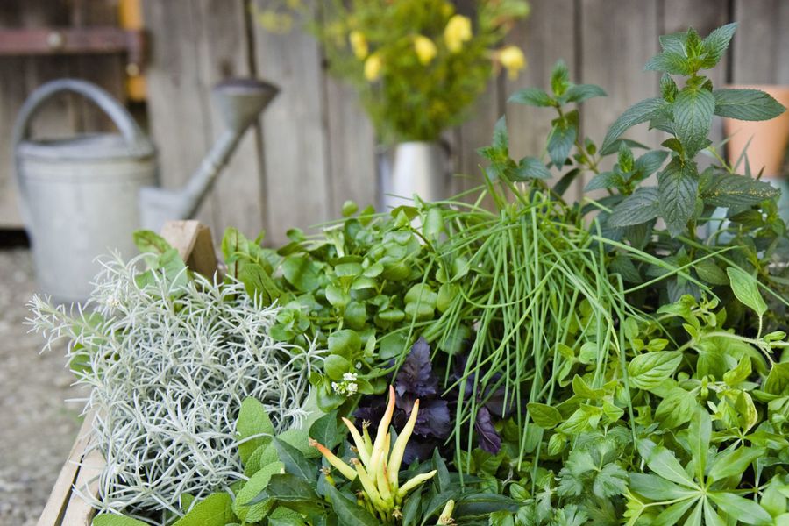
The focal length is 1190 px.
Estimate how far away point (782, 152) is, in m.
2.11
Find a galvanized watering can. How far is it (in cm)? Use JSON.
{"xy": [110, 182], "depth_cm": 190.3}
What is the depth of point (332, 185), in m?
2.17
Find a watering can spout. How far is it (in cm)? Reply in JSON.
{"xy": [236, 122], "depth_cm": 180.9}
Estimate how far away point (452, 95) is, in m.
2.00
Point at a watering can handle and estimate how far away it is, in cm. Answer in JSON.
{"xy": [90, 95], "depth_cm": 184.8}
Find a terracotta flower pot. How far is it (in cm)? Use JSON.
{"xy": [764, 133], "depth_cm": 207.2}
